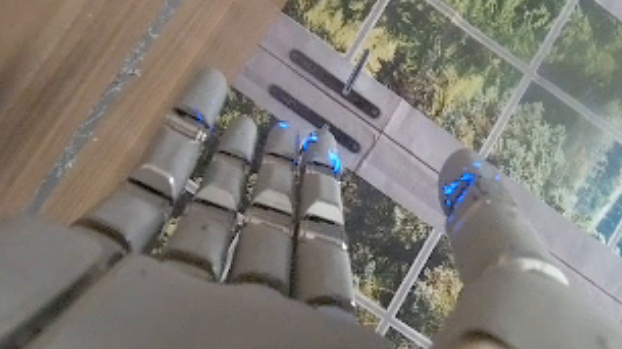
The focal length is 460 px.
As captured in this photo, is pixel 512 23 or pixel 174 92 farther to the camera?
pixel 512 23

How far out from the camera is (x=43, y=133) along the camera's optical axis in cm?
23.0

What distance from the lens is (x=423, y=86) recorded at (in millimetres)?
543

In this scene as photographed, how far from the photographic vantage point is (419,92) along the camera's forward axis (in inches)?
21.35

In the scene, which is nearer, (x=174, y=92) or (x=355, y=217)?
(x=174, y=92)

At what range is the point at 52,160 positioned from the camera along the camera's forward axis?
9.93 inches

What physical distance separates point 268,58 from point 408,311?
1.062ft

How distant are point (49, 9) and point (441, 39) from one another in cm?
45.6

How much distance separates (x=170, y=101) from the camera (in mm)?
375

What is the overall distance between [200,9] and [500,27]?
0.389m

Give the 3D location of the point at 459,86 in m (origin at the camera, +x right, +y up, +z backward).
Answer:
(0.181, 0.098, -0.544)

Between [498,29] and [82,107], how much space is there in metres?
0.478

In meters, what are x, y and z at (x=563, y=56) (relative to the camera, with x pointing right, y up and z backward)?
(0.312, 0.134, -0.547)

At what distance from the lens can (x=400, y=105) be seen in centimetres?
54.0

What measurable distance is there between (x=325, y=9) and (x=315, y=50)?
0.152ft

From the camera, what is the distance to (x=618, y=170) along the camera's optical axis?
1.802 feet

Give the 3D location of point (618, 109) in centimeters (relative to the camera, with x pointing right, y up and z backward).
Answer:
(38.3, 7.5, -54.8)

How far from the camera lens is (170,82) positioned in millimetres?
348

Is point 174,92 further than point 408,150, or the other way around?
point 408,150

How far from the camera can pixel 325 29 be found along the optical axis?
1.760 feet

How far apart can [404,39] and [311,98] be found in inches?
5.15
